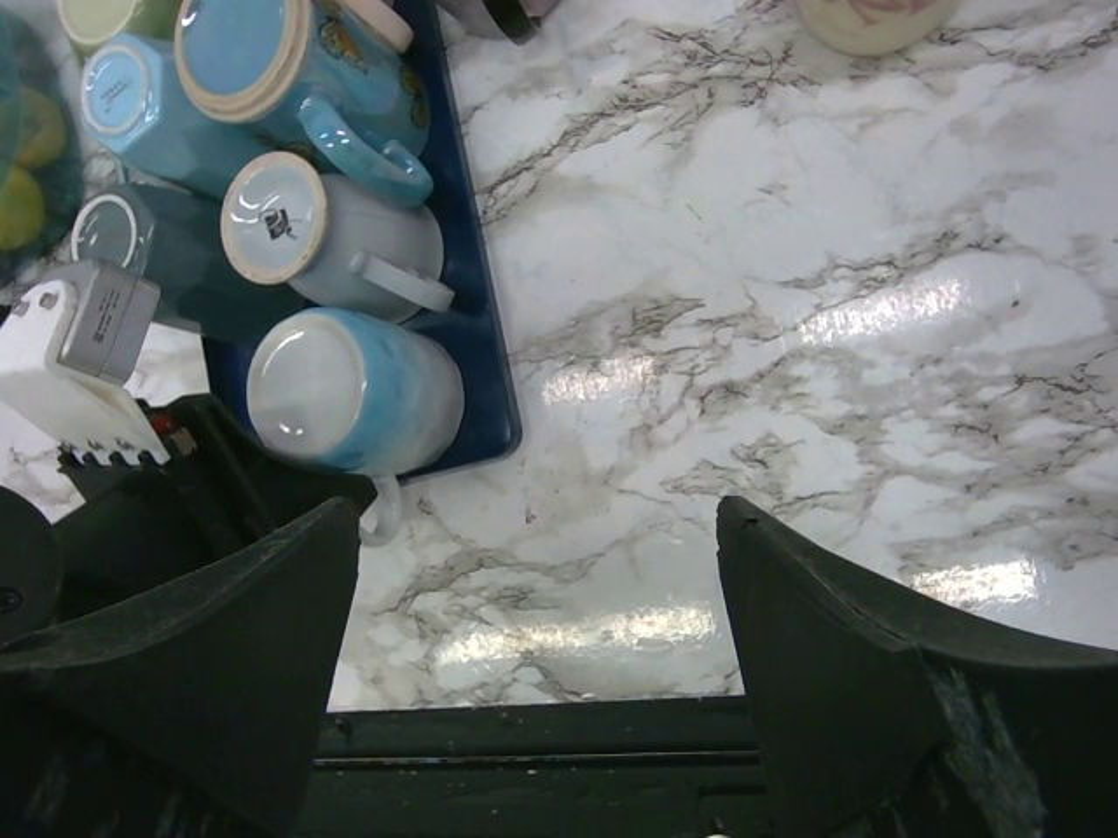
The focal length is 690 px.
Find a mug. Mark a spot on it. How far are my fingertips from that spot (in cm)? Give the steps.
Where the fingertips would meet: pixel (535, 513), depth ≈ 14.9 cm
Mug: pixel (301, 227), depth ≈ 34.5 cm
Ahead = object depth - fingertip depth = 34.5 - 14.9 = 19.6 cm
Right of the fingertips ≈ -12.6 cm
Down from the fingertips ≈ -11.8 cm
Straight-line distance = √(ahead² + right² + down²) = √(19.6² + (-12.6)² + (-11.8)²) = 26.1 cm
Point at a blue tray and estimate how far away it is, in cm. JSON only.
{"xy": [467, 330], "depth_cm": 40.9}
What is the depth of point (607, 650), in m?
0.383
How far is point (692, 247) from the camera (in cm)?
36.7
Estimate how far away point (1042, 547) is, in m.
0.313
